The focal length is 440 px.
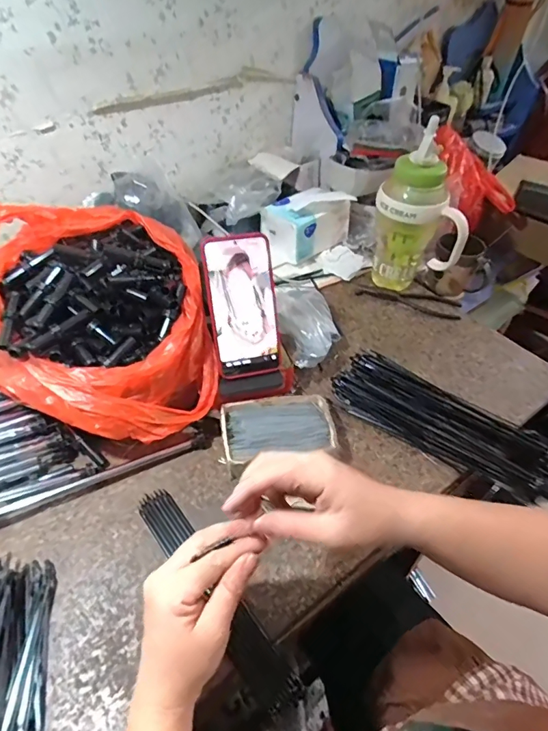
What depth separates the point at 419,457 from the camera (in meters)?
0.536

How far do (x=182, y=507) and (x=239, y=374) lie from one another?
166 mm

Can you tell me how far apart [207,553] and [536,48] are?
1600 millimetres

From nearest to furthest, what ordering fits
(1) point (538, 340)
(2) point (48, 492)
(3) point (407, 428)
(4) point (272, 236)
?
(2) point (48, 492) < (3) point (407, 428) < (4) point (272, 236) < (1) point (538, 340)

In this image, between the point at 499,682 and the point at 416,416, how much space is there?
0.302 m

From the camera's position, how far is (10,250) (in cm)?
52.4

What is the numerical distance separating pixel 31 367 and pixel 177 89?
523 millimetres

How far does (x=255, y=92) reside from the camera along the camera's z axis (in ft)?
2.615

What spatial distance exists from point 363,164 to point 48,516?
2.413 ft

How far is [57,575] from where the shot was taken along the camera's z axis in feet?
1.395

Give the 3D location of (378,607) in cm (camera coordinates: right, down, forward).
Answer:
(15.0, 34.7, 62.9)

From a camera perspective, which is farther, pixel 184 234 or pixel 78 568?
pixel 184 234

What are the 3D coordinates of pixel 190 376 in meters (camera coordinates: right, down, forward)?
(-0.098, 0.012, 0.512)

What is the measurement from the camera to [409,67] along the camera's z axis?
0.866 meters

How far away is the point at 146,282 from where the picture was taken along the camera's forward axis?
19.70 inches

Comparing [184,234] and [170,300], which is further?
[184,234]

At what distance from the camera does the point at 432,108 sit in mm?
969

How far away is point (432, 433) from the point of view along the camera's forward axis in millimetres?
551

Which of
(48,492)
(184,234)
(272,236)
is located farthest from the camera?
(272,236)

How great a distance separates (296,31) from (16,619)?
95.2cm

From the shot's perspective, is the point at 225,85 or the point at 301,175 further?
the point at 301,175

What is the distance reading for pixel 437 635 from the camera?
0.521 metres

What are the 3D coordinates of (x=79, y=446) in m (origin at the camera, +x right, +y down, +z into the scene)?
(-0.225, 0.094, 0.507)
